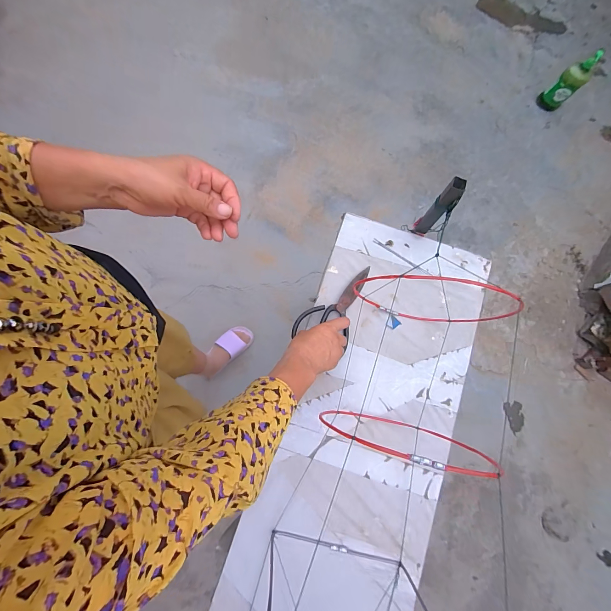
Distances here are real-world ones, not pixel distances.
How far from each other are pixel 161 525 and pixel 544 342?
61.10 inches

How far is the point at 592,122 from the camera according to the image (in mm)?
1539

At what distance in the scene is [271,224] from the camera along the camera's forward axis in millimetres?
1332

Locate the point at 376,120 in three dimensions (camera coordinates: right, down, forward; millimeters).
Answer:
(342, -898, 1471)

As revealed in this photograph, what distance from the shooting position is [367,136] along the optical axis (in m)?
1.446

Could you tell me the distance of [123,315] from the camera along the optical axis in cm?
31.0

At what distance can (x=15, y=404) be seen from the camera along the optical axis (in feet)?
0.618

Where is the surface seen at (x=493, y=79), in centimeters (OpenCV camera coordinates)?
(96.3, -115.8, 155.4)

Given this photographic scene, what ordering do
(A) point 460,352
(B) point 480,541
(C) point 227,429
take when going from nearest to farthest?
(C) point 227,429, (A) point 460,352, (B) point 480,541

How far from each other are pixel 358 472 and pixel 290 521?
0.133m

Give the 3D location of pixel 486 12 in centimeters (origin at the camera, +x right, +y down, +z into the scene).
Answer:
(97.9, -158.5, 164.0)

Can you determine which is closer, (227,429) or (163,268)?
(227,429)

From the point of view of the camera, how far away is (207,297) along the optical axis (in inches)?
48.81

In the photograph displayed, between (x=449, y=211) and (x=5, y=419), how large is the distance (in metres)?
0.567

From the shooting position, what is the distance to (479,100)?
5.019ft

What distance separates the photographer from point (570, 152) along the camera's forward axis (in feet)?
4.925

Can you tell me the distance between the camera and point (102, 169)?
28.0 centimetres

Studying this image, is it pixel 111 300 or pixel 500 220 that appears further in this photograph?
pixel 500 220

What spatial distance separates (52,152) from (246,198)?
3.612 feet

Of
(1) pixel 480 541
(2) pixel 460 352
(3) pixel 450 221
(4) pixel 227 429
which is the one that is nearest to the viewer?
(4) pixel 227 429

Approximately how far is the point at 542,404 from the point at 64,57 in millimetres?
2614

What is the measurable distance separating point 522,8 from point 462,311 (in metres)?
2.209

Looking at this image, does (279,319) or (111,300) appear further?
(279,319)
